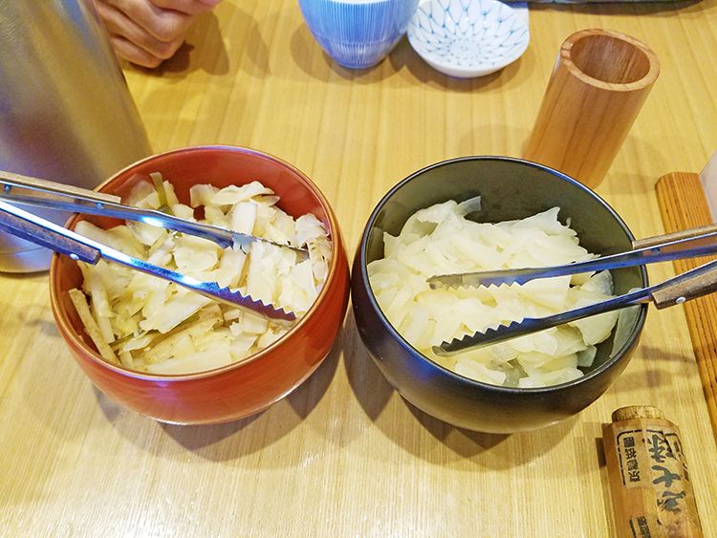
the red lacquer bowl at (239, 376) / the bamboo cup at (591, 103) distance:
24.1 cm
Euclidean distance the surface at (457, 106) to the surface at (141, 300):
25.7 cm
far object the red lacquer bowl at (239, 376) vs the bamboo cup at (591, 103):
the bamboo cup
